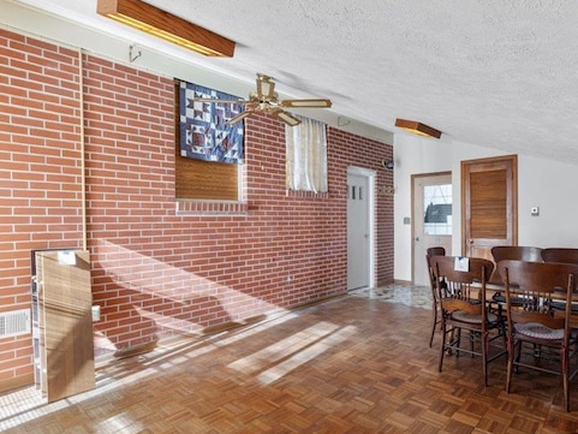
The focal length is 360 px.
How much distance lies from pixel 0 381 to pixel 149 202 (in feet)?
5.67

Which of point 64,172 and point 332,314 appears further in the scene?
point 332,314

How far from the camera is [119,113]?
341 cm

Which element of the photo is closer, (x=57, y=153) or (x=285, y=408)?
(x=285, y=408)

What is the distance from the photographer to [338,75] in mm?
2465

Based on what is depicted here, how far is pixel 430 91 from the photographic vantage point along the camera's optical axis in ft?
7.23

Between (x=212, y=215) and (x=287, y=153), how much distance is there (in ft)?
4.66

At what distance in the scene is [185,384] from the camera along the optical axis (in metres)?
2.85

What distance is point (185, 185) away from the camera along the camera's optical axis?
3934 millimetres

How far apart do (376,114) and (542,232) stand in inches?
104

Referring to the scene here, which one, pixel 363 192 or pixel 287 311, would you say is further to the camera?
pixel 363 192

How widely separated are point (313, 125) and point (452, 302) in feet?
10.6

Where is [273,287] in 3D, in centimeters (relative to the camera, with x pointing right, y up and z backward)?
(-19, -92, -471)

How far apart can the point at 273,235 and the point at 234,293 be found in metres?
0.90

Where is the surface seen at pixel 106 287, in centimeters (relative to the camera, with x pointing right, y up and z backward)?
(-159, -62, -331)

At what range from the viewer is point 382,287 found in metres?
6.23

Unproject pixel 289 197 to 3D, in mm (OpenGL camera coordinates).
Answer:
(13, 261, -4929)

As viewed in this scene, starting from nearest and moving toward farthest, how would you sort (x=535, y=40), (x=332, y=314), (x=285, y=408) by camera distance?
1. (x=535, y=40)
2. (x=285, y=408)
3. (x=332, y=314)

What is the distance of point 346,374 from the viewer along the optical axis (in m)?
2.89

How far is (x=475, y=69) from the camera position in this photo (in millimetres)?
1569

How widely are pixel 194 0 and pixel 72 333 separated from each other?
2.48 meters

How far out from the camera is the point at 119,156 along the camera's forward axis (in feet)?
11.2

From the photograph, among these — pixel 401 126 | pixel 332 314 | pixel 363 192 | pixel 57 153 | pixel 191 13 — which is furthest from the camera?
pixel 363 192
